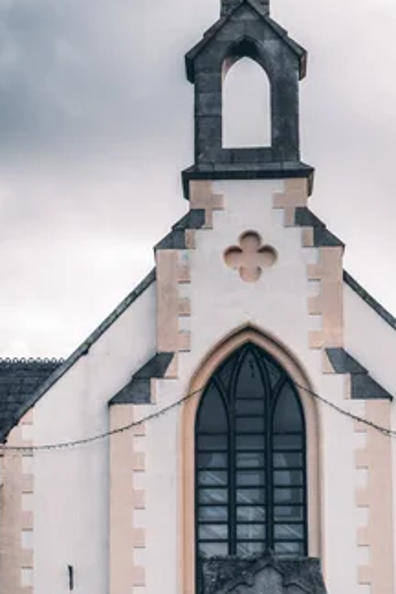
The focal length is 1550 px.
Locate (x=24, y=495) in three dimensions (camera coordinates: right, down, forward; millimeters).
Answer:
(-2636, 3029, 23594)

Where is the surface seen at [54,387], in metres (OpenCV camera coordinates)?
(-2.22, 1.40, 23.91)

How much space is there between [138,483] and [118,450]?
0.59 m

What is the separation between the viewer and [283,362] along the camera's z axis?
23.7 meters

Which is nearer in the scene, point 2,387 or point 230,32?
point 230,32

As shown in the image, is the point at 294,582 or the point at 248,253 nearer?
the point at 294,582

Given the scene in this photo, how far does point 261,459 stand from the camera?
23454mm

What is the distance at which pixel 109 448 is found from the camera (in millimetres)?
23503

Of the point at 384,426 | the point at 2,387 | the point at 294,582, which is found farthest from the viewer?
the point at 2,387

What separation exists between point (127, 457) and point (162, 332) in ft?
6.55

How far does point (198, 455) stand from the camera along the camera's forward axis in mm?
23580

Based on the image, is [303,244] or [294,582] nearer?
[294,582]

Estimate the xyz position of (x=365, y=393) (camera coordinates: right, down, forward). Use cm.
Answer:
(254, 146, 2330)

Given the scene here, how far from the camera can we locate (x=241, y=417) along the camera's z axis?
929 inches

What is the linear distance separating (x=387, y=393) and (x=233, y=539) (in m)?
3.21

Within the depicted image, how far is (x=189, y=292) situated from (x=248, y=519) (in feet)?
11.8

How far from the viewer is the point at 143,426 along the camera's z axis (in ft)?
76.7

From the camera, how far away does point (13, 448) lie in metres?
23.7

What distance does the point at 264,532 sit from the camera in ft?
76.3

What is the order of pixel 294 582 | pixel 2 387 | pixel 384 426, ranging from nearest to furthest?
pixel 294 582 < pixel 384 426 < pixel 2 387

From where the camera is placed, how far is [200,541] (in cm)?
2329

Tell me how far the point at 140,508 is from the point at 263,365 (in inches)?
114

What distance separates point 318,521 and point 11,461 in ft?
15.6
